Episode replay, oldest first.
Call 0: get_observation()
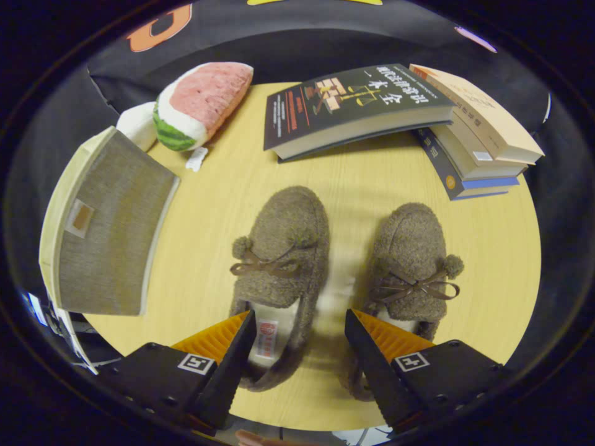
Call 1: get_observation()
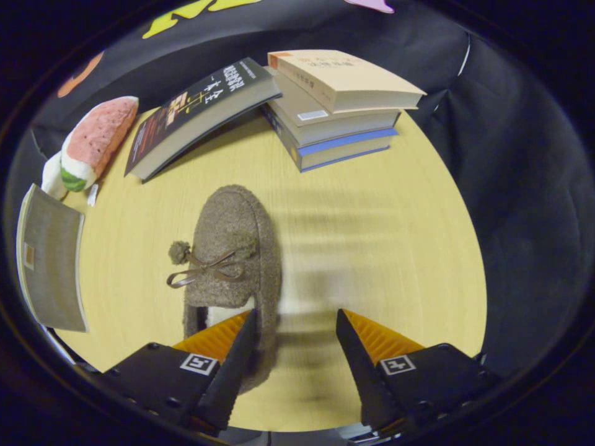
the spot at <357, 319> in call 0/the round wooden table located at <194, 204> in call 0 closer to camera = spot at <357, 319> in call 0
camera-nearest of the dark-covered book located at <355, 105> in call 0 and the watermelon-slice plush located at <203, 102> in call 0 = dark-covered book
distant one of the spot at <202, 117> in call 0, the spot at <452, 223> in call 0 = spot at <202, 117> in call 0
